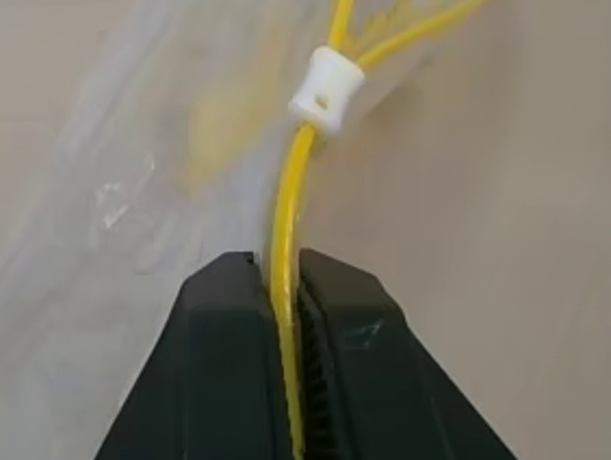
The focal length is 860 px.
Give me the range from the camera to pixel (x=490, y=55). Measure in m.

Around 0.199 meters.

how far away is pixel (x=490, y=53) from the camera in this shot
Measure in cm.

Around 20.0 centimeters.

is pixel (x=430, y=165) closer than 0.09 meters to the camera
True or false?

False.

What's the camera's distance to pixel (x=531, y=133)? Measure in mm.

Around 181 millimeters.

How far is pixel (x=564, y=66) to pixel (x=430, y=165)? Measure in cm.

Around 3.6 centimeters.

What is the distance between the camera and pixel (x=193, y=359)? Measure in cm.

Around 7.3 centimeters.

